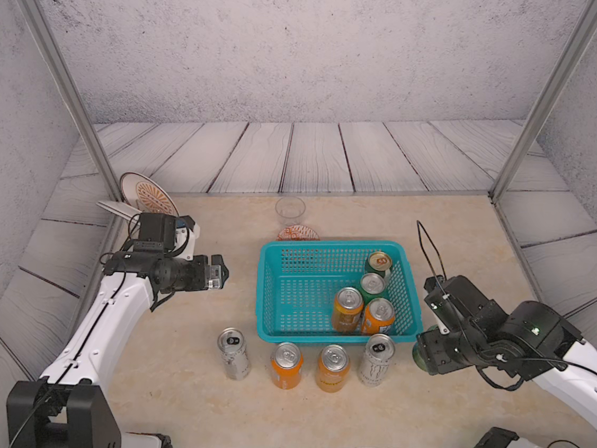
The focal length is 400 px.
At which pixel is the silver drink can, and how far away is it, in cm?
(231, 341), 77.9 cm
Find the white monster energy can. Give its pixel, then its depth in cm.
(377, 358), 75.7 cm
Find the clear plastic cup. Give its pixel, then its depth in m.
(290, 210), 1.153 m
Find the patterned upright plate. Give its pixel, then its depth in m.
(138, 191), 1.059 m
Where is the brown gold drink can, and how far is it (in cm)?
(379, 262), 93.4 cm
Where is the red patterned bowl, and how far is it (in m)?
(293, 233), 1.091 m
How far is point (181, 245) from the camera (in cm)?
72.9
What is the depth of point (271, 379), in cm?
86.2
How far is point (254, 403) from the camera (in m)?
0.842
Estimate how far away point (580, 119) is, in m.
0.921
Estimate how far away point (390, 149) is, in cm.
114.4
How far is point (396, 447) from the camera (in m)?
0.787
